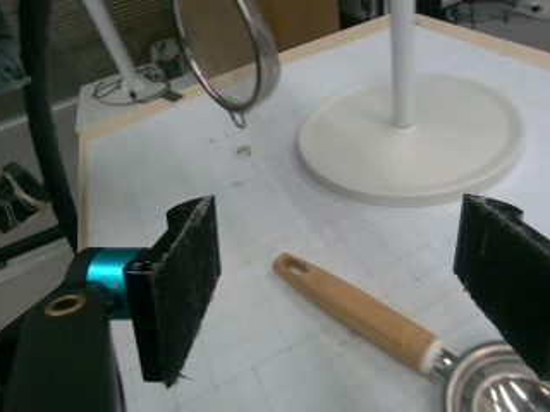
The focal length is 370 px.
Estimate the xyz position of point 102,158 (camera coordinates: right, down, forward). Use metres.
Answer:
(-0.209, -0.057, 0.465)

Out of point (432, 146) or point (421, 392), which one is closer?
point (421, 392)

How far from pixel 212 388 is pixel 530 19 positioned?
8.260 feet

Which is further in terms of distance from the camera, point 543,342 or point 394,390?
point 394,390

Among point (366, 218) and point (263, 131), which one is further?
point (263, 131)

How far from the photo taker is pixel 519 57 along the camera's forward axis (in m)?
0.435

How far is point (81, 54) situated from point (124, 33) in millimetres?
532

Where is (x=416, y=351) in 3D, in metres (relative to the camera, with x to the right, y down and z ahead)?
(0.073, 0.075, 0.187)

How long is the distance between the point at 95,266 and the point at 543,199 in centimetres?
29.7

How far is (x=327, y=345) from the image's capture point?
0.221 m

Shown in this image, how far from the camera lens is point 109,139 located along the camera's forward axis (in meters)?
0.500

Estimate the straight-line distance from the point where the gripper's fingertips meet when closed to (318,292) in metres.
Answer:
0.130

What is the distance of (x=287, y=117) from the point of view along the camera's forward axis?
17.10 inches

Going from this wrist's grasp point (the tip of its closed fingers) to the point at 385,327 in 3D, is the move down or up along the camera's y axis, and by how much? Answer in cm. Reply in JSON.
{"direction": "down", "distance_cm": 5.8}

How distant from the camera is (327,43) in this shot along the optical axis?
62.2 centimetres

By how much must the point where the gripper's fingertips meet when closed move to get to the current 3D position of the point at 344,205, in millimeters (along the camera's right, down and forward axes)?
(41, -9, 194)

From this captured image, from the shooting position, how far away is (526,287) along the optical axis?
7.3 centimetres

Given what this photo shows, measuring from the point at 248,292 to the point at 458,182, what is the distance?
0.179 meters

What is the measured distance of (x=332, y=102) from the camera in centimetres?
41.5

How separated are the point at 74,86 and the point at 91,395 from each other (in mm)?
3049

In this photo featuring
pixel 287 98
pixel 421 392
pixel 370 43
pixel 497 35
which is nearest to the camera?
pixel 421 392

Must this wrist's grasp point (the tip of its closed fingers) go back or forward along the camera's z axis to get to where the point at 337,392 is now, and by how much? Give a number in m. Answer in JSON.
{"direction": "forward", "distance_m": 0.089}

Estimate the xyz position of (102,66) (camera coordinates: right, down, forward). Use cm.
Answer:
(-122.0, -99.3, 271.0)

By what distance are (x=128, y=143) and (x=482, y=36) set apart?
0.505 m

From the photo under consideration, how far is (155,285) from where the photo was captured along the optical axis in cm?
6.9

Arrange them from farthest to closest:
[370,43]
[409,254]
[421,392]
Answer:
[370,43], [409,254], [421,392]

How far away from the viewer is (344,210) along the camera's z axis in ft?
0.990
